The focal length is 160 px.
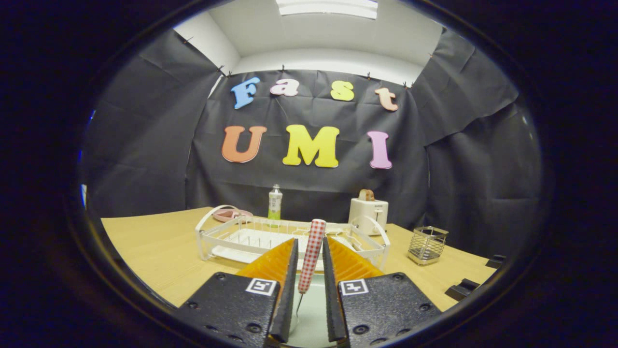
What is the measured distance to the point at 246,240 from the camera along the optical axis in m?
0.386

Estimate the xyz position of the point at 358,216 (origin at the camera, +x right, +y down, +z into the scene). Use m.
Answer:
(0.191, 0.184, 0.624)

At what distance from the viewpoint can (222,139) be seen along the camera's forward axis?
2.965 ft

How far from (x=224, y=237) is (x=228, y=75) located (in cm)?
159.7

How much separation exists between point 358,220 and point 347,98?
39.19 inches

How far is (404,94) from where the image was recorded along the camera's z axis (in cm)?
104.9

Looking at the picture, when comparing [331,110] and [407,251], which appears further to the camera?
[331,110]

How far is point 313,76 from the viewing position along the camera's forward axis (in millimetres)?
1038

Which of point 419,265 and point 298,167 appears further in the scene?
point 298,167

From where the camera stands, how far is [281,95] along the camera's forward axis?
99.4 cm

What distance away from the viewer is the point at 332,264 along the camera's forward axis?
0.095 metres

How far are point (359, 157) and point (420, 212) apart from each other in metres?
0.635

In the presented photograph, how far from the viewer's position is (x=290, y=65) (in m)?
1.062

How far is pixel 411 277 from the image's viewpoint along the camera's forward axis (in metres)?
0.204

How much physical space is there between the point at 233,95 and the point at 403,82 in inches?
63.64

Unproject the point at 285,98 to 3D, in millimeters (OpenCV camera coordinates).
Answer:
(-208, -677, 993)

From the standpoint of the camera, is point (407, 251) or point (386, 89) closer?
point (407, 251)

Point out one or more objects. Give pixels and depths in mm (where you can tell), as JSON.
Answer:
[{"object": "green bottle", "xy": [274, 203], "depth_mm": 637}, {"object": "pink dish", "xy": [232, 213]}, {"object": "table", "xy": [159, 251]}, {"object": "spoon", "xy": [312, 255], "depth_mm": 132}, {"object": "toaster", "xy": [369, 212], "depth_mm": 571}, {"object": "plate", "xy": [309, 314]}]
